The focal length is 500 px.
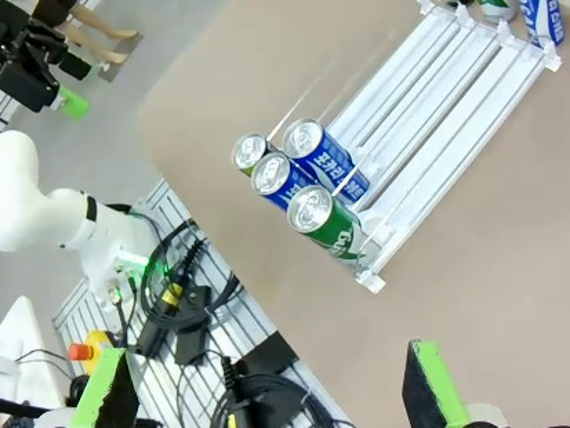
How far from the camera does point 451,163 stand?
0.590 m

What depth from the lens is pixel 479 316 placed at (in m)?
0.511

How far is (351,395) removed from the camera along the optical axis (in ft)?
1.827

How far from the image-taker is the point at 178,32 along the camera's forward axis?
9.427ft

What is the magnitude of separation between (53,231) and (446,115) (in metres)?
0.701

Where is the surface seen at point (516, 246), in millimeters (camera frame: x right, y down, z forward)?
(255, 37, 514)

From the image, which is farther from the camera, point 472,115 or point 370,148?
point 370,148

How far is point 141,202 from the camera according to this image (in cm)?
114.9

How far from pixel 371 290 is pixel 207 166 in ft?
1.279

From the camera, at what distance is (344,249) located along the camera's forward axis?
0.541m

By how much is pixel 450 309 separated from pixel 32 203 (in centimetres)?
69.6

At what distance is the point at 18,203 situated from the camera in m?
0.787

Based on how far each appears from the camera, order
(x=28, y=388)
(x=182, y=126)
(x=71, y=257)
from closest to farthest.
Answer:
(x=182, y=126) < (x=28, y=388) < (x=71, y=257)

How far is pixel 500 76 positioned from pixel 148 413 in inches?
33.10

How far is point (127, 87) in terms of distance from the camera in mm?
2944

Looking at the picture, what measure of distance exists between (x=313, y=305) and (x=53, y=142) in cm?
319.8

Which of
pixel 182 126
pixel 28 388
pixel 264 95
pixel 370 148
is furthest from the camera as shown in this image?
pixel 28 388

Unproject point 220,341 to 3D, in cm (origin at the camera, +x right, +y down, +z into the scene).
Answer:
(-11.6, 22.9, 87.9)

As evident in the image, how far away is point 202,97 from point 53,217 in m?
0.362

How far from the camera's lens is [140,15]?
10.868 ft

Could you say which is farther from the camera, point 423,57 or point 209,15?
point 209,15

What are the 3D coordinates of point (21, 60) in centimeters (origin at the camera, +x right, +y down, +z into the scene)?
(-26.0, -15.0, 43.4)

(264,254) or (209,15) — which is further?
(209,15)
